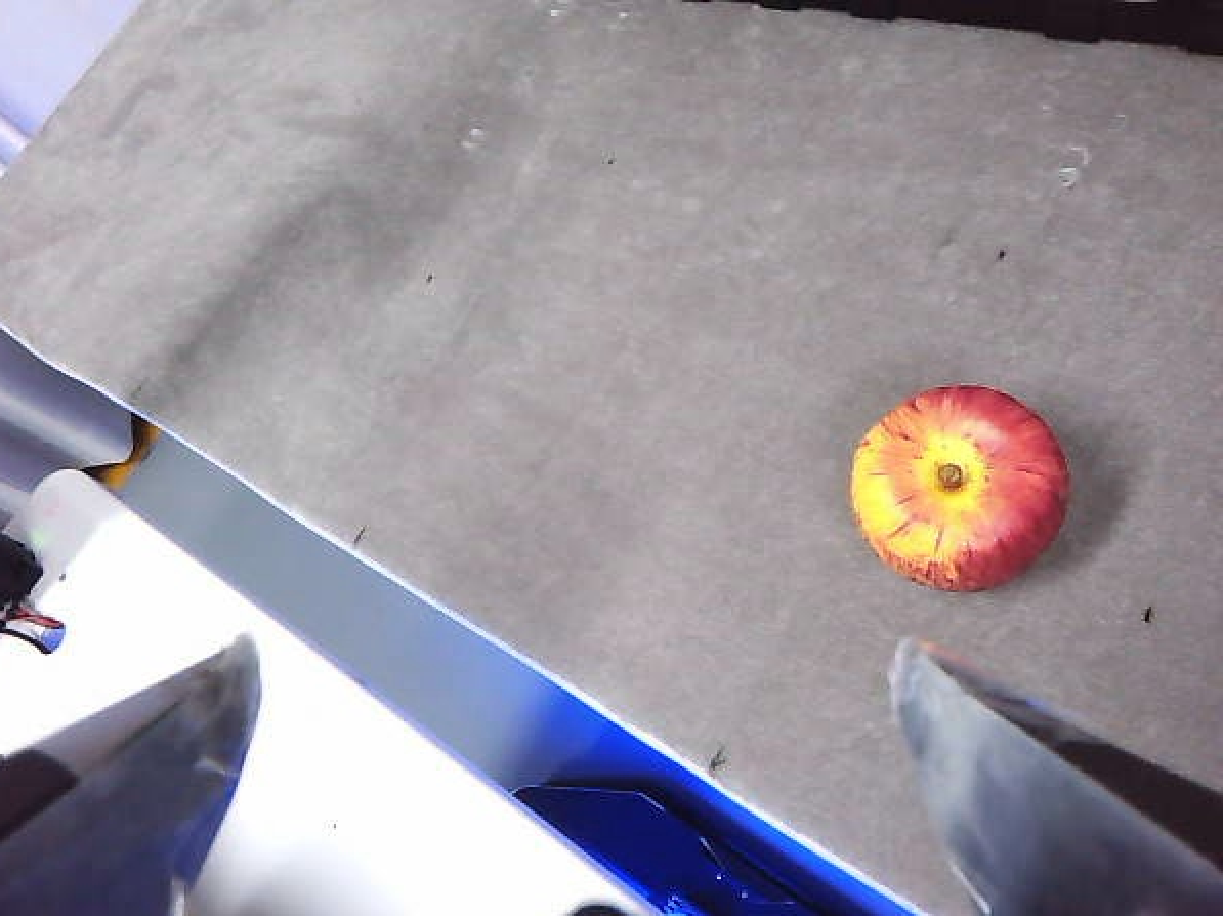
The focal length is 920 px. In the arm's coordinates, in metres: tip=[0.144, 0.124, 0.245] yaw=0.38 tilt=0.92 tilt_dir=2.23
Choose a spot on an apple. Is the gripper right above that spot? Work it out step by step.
Apple: pixel (961, 472)
Going straight down, the gripper lands at: (808, 864)
Gap right in the image ≈ 0.072 m
Gap up in the image ≈ 0.112 m
Image right, in the arm's axes = (cos(yaw), sin(yaw)) = (cos(0.38), sin(0.38)) = (0.929, 0.371)
Image up, in the arm's axes = (-sin(yaw), cos(yaw)) = (-0.371, 0.929)
Move = gap right * image right + gap up * image up = 0.072 * (0.929, 0.371) + 0.112 * (-0.371, 0.929) = (0.025, 0.131) m
Target = tip + move = (0.144, 0.124) + (0.025, 0.131) = (0.169, 0.255) m
Distance to move = sqrt(0.025^2 + 0.131^2) = 0.133 m
Lined up (within 0.02 m)? 0.133 >= 0.02, so no
